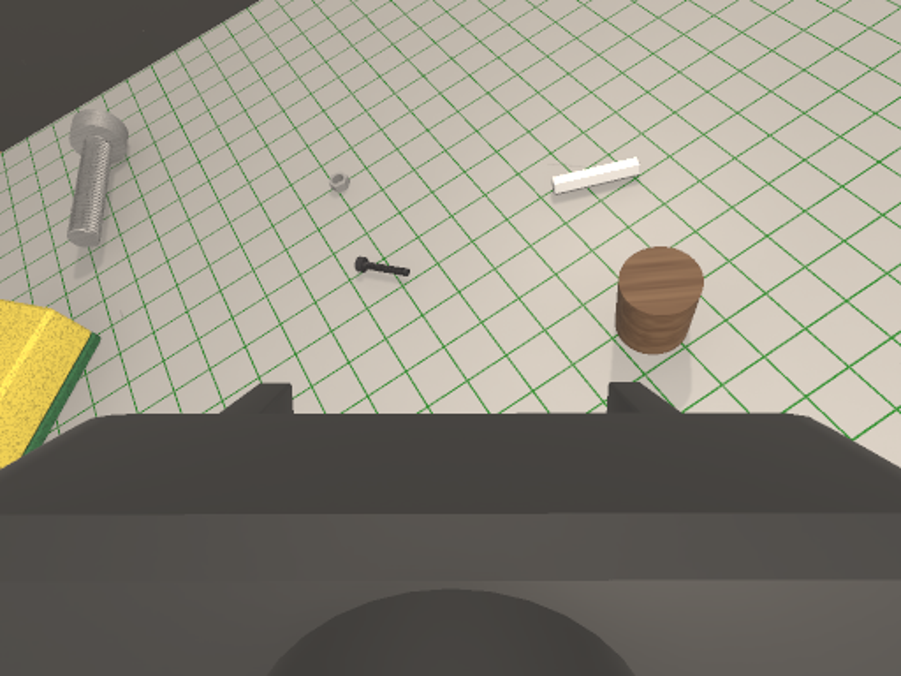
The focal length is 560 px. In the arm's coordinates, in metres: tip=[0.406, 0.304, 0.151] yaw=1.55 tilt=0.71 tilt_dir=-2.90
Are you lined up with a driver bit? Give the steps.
Driver bit: at (595, 176)
Where the gripper would land if it went straight down: (490, 469)
Offset right in the image ≈ 0.056 m
Offset up in the image ≈ 0.133 m
Image right, in the arm's axes = (cos(yaw), sin(yaw)) = (cos(1.55), sin(1.55)) = (0.021, 1.000)
Image up, in the arm's axes = (-sin(yaw), cos(yaw)) = (-1.000, 0.021)
Move = offset right * image right + offset up * image up = 0.056 * (0.021, 1.000) + 0.133 * (-1.000, 0.021) = (-0.132, 0.059) m
Goal = tip + move = (0.406, 0.304) + (-0.132, 0.059) = (0.274, 0.363) m
Length of the move = sqrt((-0.132)^2 + 0.059^2) = 0.145 m
Lined up (within 0.02 m)? 0.145 >= 0.02, so no
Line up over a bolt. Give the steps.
Bolt: at (375, 266)
Where the gripper would land if it went straight down: (490, 469)
Offset right in the image ≈ -0.051 m
Offset up in the image ≈ 0.100 m
Image right, in the arm's axes = (cos(yaw), sin(yaw)) = (cos(1.55), sin(1.55)) = (0.021, 1.000)
Image up, in the arm's axes = (-sin(yaw), cos(yaw)) = (-1.000, 0.021)
Move = offset right * image right + offset up * image up = -0.051 * (0.021, 1.000) + 0.100 * (-1.000, 0.021) = (-0.101, -0.049) m
Goal = tip + move = (0.406, 0.304) + (-0.101, -0.049) = (0.305, 0.255) m
Length of the move = sqrt((-0.101)^2 + (-0.049)^2) = 0.112 m
Already lined up (within 0.02 m)? 0.112 >= 0.02, so no
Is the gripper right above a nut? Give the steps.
Nut: at (340, 178)
Where the gripper would land if it went straight down: (490, 469)
Offset right in the image ≈ -0.076 m
Offset up in the image ≈ 0.163 m
Image right, in the arm's axes = (cos(yaw), sin(yaw)) = (cos(1.55), sin(1.55)) = (0.021, 1.000)
Image up, in the arm's axes = (-sin(yaw), cos(yaw)) = (-1.000, 0.021)
Move = offset right * image right + offset up * image up = -0.076 * (0.021, 1.000) + 0.163 * (-1.000, 0.021) = (-0.165, -0.073) m
Goal = tip + move = (0.406, 0.304) + (-0.165, -0.073) = (0.241, 0.231) m
Length of the move = sqrt((-0.165)^2 + (-0.073)^2) = 0.180 m
Lined up (within 0.02 m)? 0.180 >= 0.02, so no
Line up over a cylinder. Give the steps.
Cylinder: at (657, 300)
Where the gripper would land if it went straight down: (490, 469)
Offset right in the image ≈ 0.068 m
Offset up in the image ≈ 0.049 m
Image right, in the arm's axes = (cos(yaw), sin(yaw)) = (cos(1.55), sin(1.55)) = (0.021, 1.000)
Image up, in the arm's axes = (-sin(yaw), cos(yaw)) = (-1.000, 0.021)
Move = offset right * image right + offset up * image up = 0.068 * (0.021, 1.000) + 0.049 * (-1.000, 0.021) = (-0.048, 0.069) m
Goal = tip + move = (0.406, 0.304) + (-0.048, 0.069) = (0.358, 0.373) m
Length of the move = sqrt((-0.048)^2 + 0.069^2) = 0.084 m
Already lined up (within 0.02 m)? 0.084 >= 0.02, so no
